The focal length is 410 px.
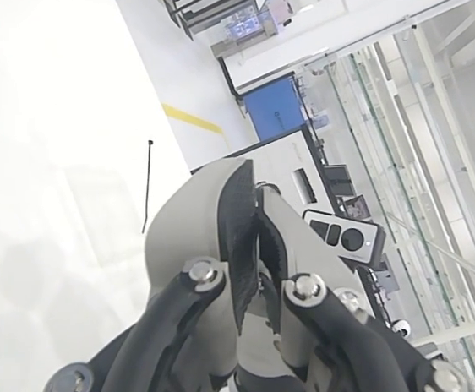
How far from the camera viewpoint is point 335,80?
4878mm

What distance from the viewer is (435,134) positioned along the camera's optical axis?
4.59m

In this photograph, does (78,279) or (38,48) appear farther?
(38,48)

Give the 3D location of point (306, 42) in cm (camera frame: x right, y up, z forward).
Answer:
(67.8, 149.6, 363.5)

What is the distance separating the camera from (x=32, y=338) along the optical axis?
0.793 ft

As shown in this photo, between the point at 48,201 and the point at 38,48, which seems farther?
the point at 38,48

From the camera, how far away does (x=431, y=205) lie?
4.80 m

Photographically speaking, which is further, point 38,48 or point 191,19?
point 191,19

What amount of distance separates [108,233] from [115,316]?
0.08 meters

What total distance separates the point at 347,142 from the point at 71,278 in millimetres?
4976

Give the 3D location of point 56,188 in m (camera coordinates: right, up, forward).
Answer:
(-0.147, 0.006, 0.315)

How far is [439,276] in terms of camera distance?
483.0 centimetres

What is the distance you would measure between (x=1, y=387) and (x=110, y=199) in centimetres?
19.8

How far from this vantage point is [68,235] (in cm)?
30.8

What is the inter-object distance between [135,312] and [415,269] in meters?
5.25

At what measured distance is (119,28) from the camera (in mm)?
567

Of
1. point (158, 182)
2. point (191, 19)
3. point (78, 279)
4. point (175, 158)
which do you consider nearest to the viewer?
point (78, 279)

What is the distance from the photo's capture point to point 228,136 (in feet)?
11.91

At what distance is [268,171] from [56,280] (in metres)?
0.92

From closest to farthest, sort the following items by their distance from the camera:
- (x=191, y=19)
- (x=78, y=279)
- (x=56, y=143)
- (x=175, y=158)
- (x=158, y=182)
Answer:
(x=78, y=279), (x=56, y=143), (x=158, y=182), (x=175, y=158), (x=191, y=19)

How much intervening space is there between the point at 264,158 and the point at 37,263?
0.93 m

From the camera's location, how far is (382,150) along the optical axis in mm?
4890

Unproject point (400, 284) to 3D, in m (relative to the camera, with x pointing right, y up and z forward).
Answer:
(2.152, -1.173, 4.924)
